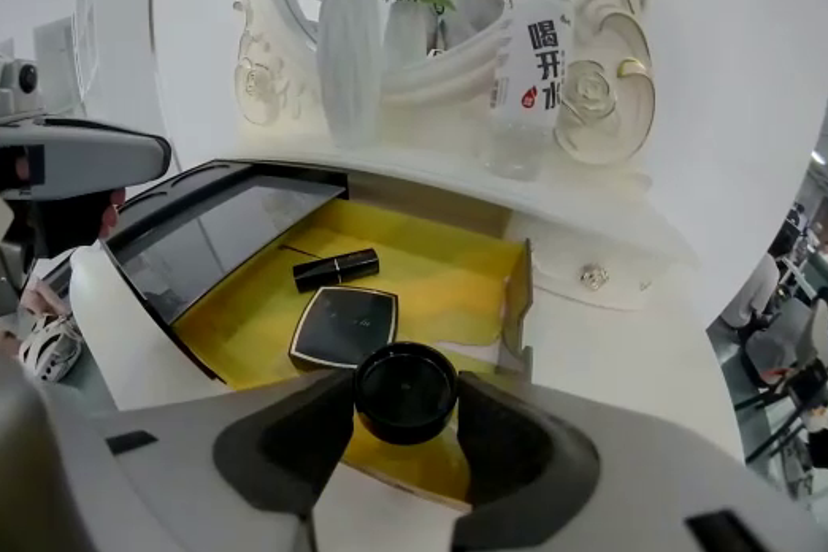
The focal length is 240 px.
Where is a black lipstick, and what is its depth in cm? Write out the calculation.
Location: (337, 265)
Opposite edges: (295, 279), (378, 259)
Size in pixels = √((378 − 295)² + (279 − 259)²) = 85 px
Actual size ≈ 7.3 cm
Distance from the camera = focal length × actual size / size in pixels = 240 × 7.3 / 85 = 20.6 cm
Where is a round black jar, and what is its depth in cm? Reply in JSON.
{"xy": [405, 389], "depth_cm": 9.8}
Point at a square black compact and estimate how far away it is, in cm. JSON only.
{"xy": [345, 325], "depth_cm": 15.2}
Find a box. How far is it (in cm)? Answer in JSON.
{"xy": [444, 260], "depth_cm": 23.7}
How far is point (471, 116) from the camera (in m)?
0.262
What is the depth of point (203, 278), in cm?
13.0
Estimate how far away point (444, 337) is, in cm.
17.4
